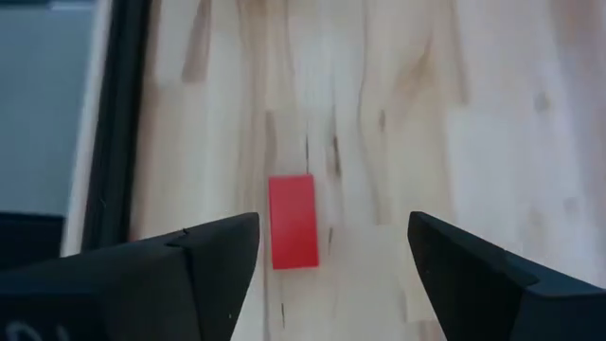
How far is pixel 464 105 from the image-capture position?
0.723ft

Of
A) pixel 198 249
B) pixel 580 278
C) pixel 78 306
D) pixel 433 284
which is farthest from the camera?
pixel 580 278

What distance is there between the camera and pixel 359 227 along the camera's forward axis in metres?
0.208

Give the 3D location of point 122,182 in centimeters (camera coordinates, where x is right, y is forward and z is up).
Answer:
(-12.5, 20.7, -0.6)

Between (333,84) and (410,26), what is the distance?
7.6 centimetres

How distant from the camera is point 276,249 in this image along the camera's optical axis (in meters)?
0.194

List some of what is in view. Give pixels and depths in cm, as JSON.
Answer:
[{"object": "small red block", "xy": [292, 220], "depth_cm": 19.7}]

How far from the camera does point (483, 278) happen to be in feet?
0.223

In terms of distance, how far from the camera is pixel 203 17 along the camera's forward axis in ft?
0.788

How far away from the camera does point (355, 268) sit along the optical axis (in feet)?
0.668

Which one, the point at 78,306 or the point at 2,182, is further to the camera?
the point at 2,182

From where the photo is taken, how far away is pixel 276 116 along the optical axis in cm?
22.4

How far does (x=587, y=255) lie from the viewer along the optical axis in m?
0.200

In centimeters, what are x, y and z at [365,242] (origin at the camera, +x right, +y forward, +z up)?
(4.0, 20.6, -4.6)

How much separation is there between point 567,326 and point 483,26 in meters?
0.245

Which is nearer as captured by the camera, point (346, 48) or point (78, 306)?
point (78, 306)

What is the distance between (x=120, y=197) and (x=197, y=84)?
0.097 m

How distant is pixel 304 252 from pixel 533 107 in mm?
193
